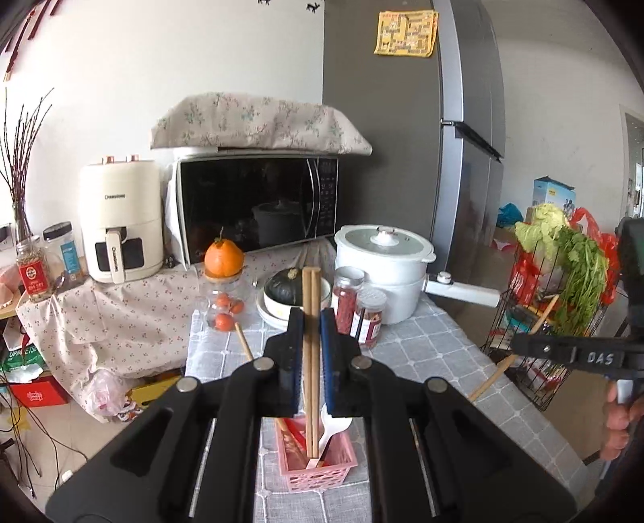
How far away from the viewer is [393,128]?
70.0 cm

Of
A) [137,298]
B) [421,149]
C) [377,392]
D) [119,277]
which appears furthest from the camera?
[421,149]

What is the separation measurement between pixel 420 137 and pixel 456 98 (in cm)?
17.5

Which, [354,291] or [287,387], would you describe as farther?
[354,291]

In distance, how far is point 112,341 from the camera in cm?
44.3

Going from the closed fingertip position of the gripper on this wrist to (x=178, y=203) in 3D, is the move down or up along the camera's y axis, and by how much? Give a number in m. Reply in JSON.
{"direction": "up", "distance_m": 0.142}

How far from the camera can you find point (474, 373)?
0.373m

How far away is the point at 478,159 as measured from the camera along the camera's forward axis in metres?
0.663

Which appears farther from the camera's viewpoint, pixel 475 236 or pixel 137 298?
pixel 475 236

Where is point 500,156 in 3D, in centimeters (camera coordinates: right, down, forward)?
(97.1, -49.5, 91.7)

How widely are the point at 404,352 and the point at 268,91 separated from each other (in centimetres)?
95.5

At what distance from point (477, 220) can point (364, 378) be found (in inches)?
38.98

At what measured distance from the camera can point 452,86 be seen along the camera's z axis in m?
0.497

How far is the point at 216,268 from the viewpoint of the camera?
452mm

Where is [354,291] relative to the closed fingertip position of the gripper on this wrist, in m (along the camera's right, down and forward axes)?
(0.083, 0.039, 0.335)

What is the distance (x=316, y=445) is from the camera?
124mm

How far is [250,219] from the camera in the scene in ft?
1.956

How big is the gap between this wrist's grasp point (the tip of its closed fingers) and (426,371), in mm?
403

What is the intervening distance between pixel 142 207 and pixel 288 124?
0.404 metres

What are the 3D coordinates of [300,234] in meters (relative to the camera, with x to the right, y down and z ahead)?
(-0.032, -0.053, 0.708)

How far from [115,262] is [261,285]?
386 millimetres

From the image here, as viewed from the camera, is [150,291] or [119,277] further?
[150,291]

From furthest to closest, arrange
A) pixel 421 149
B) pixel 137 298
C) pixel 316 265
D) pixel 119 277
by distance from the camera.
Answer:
1. pixel 316 265
2. pixel 421 149
3. pixel 137 298
4. pixel 119 277

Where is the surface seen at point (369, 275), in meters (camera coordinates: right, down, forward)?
(0.117, 0.046, 0.490)

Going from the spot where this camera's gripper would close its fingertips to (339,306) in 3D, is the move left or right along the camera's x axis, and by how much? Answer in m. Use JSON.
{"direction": "right", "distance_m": 0.055}

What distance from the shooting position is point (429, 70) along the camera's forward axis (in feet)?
1.740

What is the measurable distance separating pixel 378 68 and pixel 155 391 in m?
1.235
